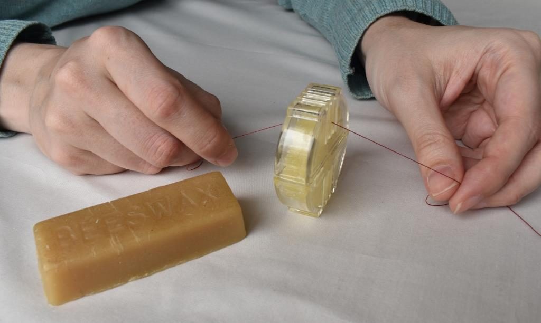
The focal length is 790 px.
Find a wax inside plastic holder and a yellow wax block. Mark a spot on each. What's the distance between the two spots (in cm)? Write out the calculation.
Wax inside plastic holder: at (311, 149), depth ≈ 27.0 cm
Yellow wax block: at (136, 236), depth ≈ 26.6 cm
Difference in the image plane ≈ 6.7 cm
Depth difference = 27.0 - 26.6 = 0.4 cm
Distance = sqrt(difference in the image plane^2 + depth difference^2) = sqrt(6.7^2 + 0.4^2) = 6.7 cm
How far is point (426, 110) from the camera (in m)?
0.29
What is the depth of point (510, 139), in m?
0.28
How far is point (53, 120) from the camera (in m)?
0.30
